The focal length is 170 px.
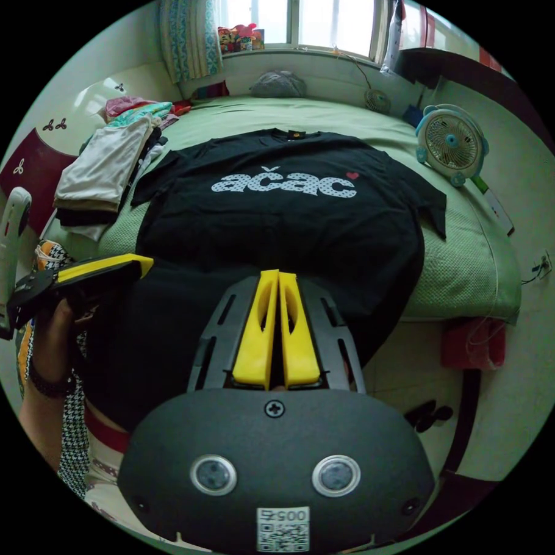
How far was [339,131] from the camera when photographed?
0.456 m

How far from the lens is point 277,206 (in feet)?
0.939

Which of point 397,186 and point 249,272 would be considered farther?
point 397,186

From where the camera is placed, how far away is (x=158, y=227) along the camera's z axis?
0.958 feet

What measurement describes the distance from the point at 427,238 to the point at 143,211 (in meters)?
0.638

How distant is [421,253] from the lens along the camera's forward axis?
239 millimetres

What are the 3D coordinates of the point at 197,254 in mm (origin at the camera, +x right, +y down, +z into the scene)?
(-136, -40, 270)

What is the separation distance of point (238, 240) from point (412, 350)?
0.875 metres

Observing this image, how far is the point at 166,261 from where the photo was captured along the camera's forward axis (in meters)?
0.277

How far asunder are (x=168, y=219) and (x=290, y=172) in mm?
276

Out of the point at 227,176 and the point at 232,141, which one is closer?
the point at 227,176

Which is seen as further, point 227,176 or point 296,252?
point 227,176

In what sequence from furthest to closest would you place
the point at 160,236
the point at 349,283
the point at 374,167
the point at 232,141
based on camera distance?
the point at 232,141 → the point at 374,167 → the point at 160,236 → the point at 349,283

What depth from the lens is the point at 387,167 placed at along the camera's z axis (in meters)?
0.339

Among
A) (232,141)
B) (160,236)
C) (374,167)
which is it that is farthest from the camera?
(232,141)

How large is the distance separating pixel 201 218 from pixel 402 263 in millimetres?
355

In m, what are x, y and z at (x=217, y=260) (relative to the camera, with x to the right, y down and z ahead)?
(-0.097, -0.028, 0.265)

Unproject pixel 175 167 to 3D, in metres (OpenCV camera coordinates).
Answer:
(-0.272, -0.295, 0.357)

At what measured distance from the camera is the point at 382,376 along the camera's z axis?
580mm

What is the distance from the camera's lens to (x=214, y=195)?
310mm

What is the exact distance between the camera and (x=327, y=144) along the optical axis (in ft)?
1.215

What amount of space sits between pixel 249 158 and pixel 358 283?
0.369m

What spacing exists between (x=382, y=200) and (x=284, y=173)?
21.4 cm
